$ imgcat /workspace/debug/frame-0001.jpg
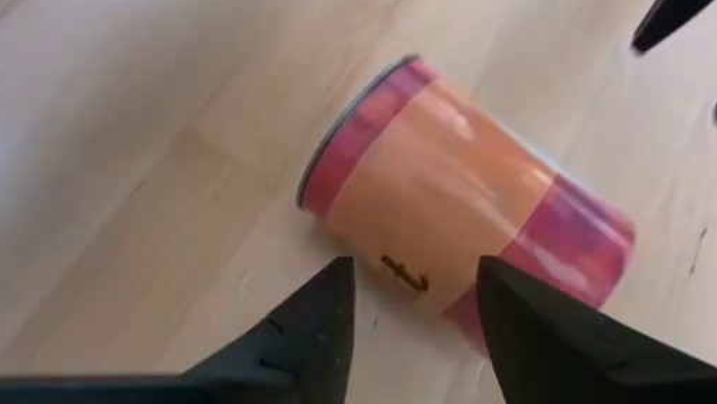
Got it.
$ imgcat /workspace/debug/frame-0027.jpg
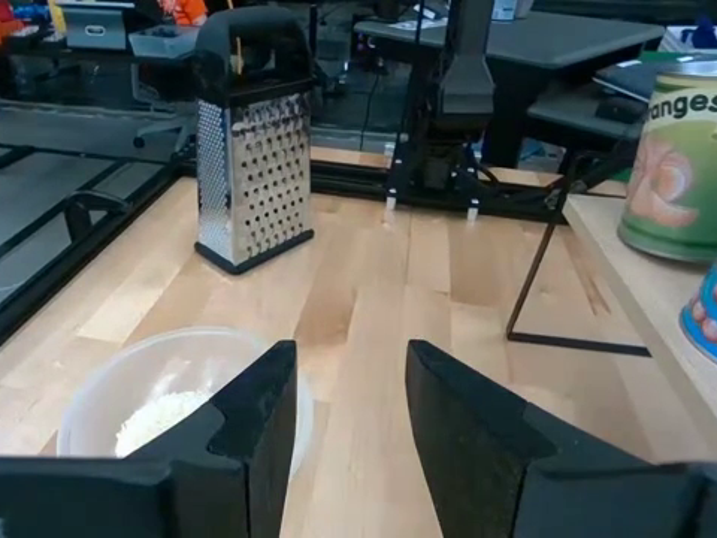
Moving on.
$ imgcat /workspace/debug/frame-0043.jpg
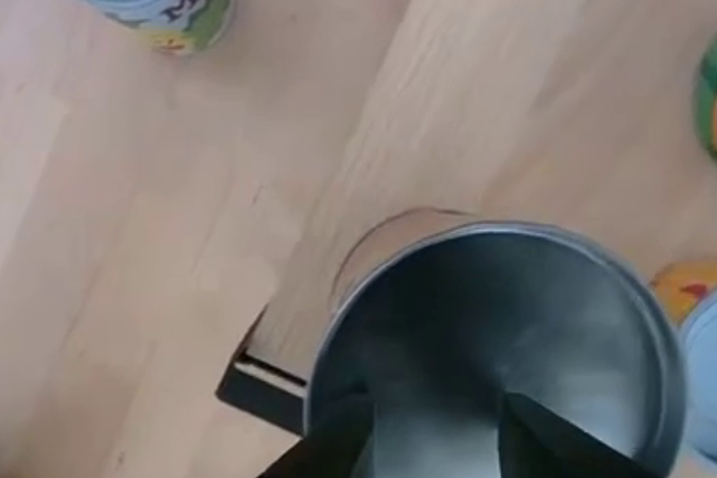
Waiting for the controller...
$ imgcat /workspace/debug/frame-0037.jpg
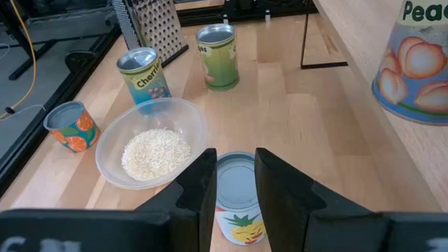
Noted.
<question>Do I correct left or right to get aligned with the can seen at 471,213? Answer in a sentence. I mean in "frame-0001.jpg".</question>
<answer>The side of the gripper that the can seen at 471,213 is on is the right.</answer>
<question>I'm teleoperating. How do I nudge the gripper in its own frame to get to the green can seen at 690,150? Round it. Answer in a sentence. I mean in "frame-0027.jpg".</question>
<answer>Getting the fingertips onto the green can seen at 690,150 requires moving 19 centimeters to the right, 3 centimeters up and 17 centimeters forward.</answer>
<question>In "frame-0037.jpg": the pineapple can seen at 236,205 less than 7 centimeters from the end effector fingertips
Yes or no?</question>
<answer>No.</answer>
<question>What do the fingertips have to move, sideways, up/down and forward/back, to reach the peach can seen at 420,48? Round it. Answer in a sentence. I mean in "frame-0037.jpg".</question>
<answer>Using the gripper's own axes, the move from the fingertips to the peach can seen at 420,48 is 12 centimeters to the right, 4 centimeters up and 6 centimeters forward.</answer>
